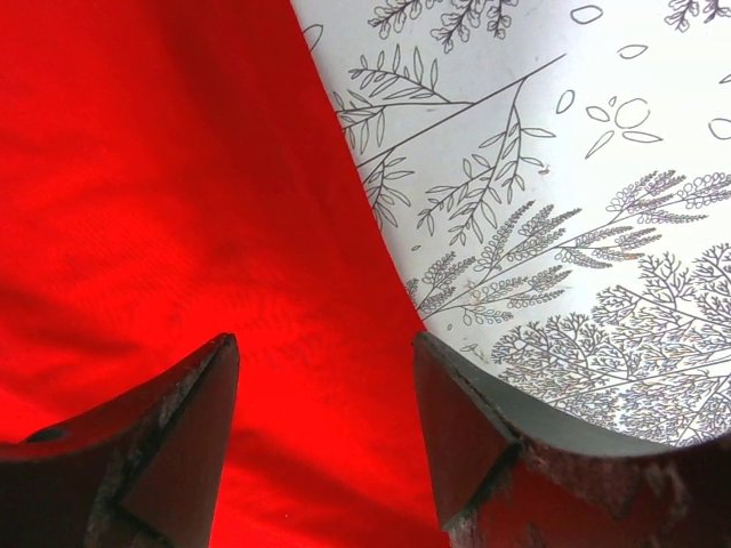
The point at x=2, y=251 is at a depth of 17.2 cm.
The distance between the camera and the point at x=568, y=485 comes out to 5.3 cm.
The camera is separated from the point at x=486, y=442 by 8.0 cm.
As the crow flies, the point at x=377, y=432 to the point at x=508, y=139 is 12.9 cm.
A straight line from the point at x=351, y=464 to the point at x=7, y=254 would be 16.4 cm long.
The straight-line distance between the point at x=486, y=442 and the point at x=568, y=485 is 2.8 cm.
Relative to the camera, the point at x=7, y=254 sits at a depth of 17.3 cm.
The estimated depth of the point at x=351, y=464 from the camera is 22.0 cm.
